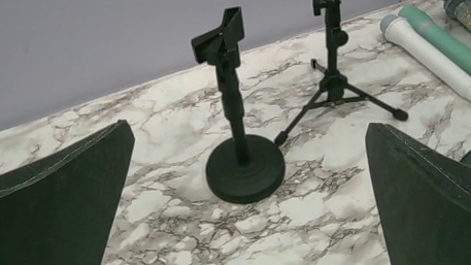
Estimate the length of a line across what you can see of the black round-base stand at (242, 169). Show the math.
Real size ≈ 10.5 cm
Edge pixels: (207, 178), (283, 160)
Size in the image = √((283 − 207)² + (178 − 160)²) = 78 px
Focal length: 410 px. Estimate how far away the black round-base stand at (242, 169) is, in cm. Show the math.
Distance = focal length × real size ÷ size in the image = 410 × 10.5 ÷ 78 = 55.2 cm
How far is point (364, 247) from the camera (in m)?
0.465
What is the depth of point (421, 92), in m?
0.649
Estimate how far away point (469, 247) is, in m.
0.077
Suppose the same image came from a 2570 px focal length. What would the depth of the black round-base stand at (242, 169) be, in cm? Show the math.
Distance = focal length × real size ÷ size in the image = 2570 × 10.5 ÷ 78 = 346.0 cm
